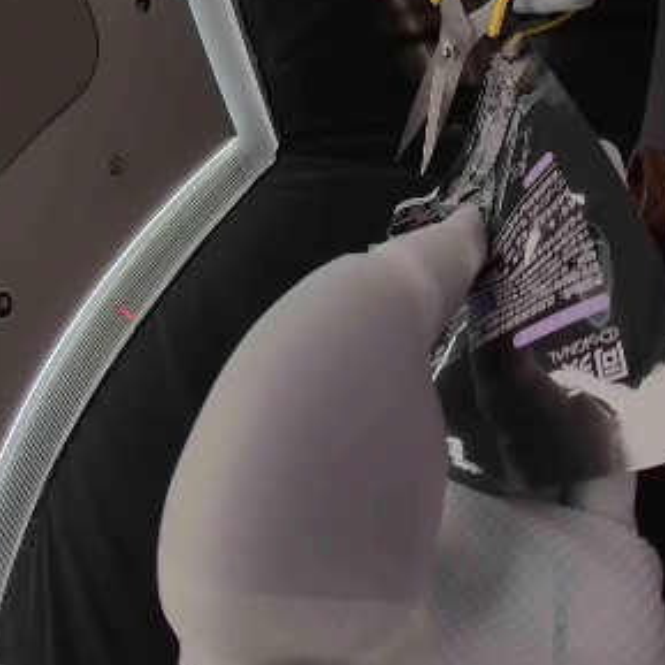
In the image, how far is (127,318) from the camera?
128.6cm

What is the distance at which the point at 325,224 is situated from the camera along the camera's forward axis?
3.747 ft

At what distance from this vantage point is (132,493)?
874 millimetres

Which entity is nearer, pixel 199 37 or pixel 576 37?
pixel 576 37

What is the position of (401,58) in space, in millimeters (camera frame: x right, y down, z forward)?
(233, -846, 999)

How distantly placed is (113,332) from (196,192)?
63.7 centimetres

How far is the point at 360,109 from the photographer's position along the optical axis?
1.241 m

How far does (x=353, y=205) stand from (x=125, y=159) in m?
0.978

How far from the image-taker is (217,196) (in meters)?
1.457

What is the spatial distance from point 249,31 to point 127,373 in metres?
1.376

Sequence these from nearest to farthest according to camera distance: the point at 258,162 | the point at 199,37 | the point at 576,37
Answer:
the point at 576,37 → the point at 199,37 → the point at 258,162

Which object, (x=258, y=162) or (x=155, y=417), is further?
(x=258, y=162)

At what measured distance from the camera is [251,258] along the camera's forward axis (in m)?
1.226

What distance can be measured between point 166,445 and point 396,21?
1410 mm

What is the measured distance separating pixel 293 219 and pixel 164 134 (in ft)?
2.230

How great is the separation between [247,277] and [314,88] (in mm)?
781

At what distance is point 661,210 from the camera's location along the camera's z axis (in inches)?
6.71

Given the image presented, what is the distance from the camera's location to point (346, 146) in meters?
1.349

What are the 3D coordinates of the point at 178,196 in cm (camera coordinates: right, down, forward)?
(-73.0, -48.8, 132.6)

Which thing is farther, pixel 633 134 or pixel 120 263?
pixel 120 263

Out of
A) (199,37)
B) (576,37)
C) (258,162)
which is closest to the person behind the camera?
(576,37)

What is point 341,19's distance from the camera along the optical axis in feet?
3.334

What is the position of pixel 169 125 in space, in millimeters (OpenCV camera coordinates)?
(-751, -711, 1189)
